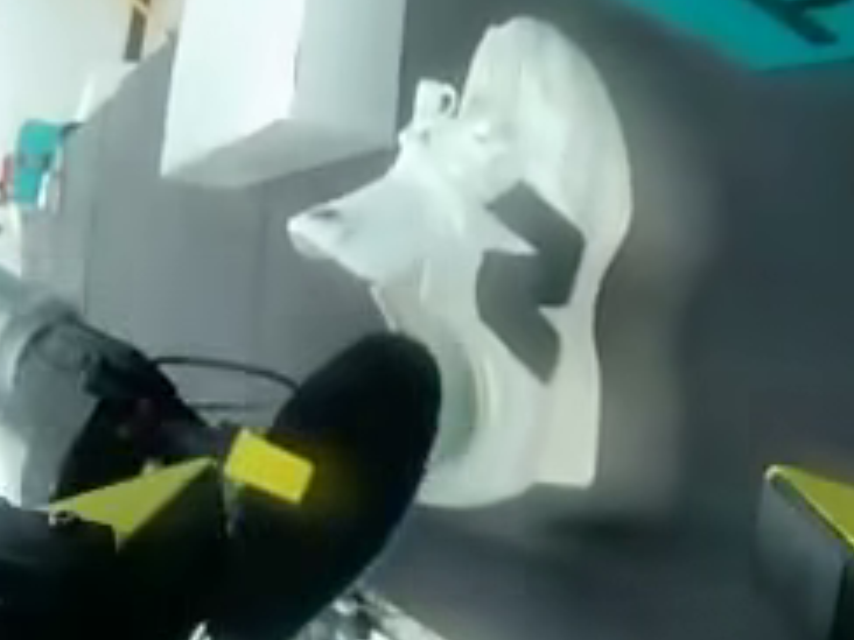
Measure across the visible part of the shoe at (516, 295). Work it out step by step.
Real span ≈ 23.8 cm
Opposite edges: (417, 95), (597, 459)
Span in pixels = sqrt((597 - 417)^2 + (459 - 95)^2) = 406 px
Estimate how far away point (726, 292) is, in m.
0.364
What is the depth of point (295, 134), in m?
0.602
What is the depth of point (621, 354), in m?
0.412
